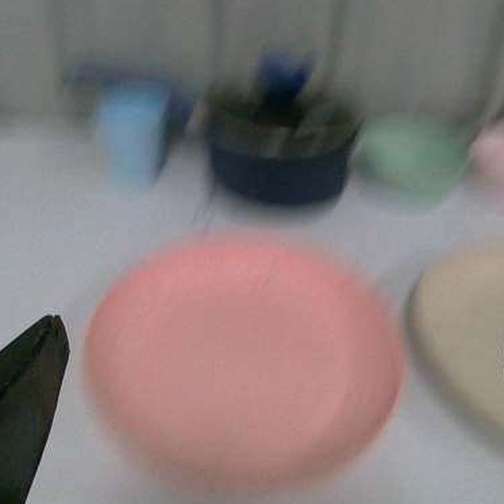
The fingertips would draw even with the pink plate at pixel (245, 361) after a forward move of nineteen centimetres.
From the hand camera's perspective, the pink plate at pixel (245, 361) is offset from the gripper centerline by twenty centimetres down.
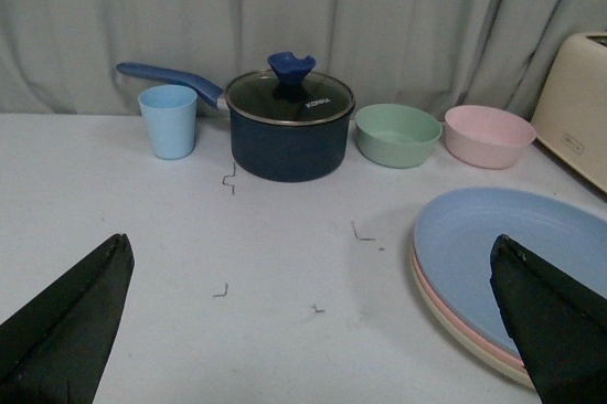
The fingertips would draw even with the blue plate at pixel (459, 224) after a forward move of twenty-nine centimetres.
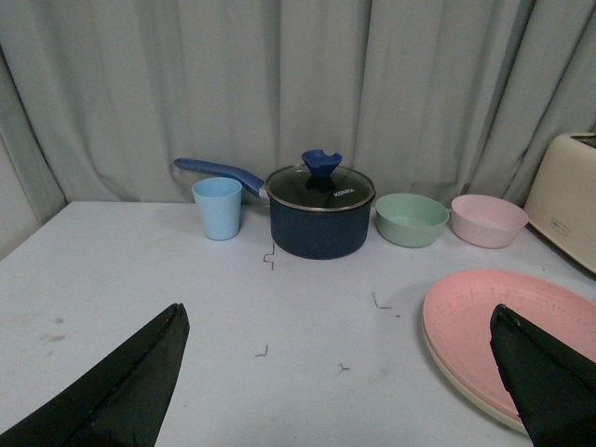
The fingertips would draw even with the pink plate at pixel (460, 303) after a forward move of twenty-eight centimetres.
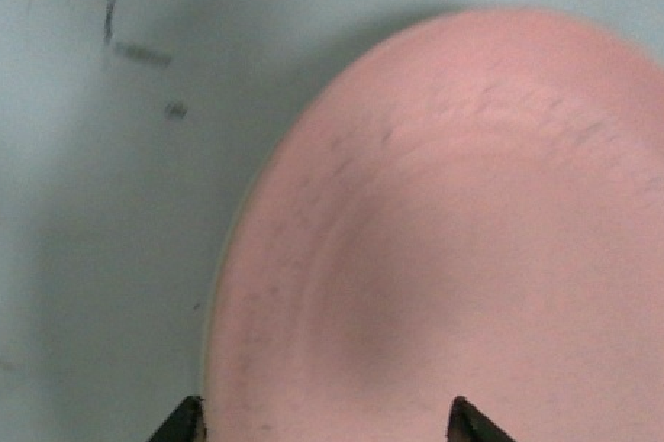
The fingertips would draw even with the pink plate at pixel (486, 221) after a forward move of ten centimetres.
